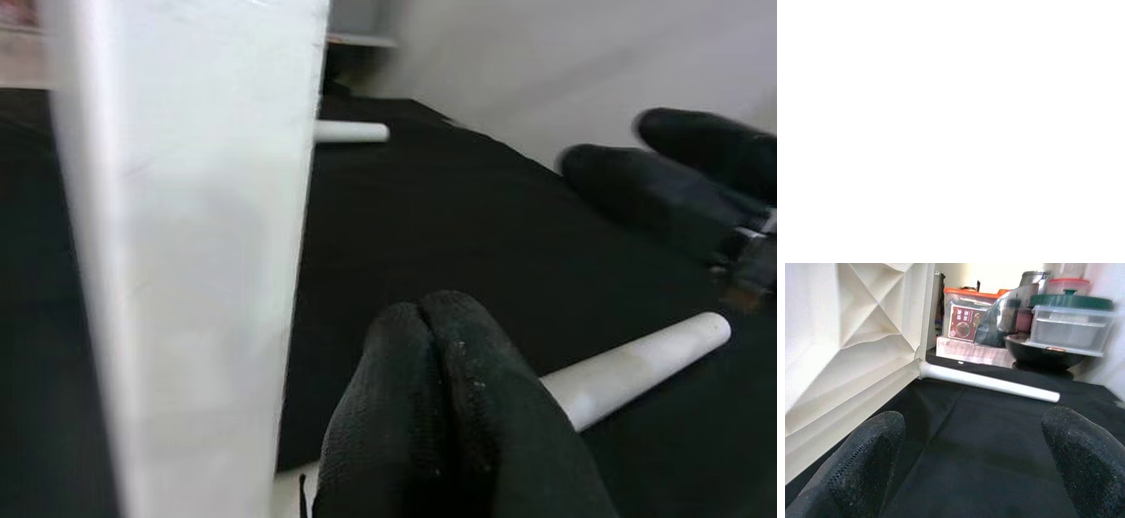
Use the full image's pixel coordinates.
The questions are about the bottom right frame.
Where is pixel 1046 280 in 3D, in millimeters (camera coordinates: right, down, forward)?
(520, -612, 1216)

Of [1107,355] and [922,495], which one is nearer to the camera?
[922,495]

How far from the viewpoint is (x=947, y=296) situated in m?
1.169

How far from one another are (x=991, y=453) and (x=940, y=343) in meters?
0.964

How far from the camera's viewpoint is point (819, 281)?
23.0 cm

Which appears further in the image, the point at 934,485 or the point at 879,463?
the point at 934,485

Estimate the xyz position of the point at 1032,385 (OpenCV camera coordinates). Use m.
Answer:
(0.221, -0.006, 0.613)

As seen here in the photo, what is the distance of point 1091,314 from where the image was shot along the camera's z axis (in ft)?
2.318

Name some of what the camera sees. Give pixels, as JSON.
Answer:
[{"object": "ribbed underside", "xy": [865, 331]}, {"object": "dark bowl", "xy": [1045, 356]}]

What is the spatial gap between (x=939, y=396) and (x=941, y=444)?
17.8 cm

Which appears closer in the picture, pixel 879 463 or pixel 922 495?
pixel 879 463

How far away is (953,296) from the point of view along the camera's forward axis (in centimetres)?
116.0

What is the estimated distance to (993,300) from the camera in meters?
1.110

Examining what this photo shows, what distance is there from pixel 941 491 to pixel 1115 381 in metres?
0.633

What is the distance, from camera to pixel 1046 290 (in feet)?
3.776

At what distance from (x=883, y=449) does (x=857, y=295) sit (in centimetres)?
27.0

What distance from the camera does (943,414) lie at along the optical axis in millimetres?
428

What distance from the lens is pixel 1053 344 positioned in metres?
0.783
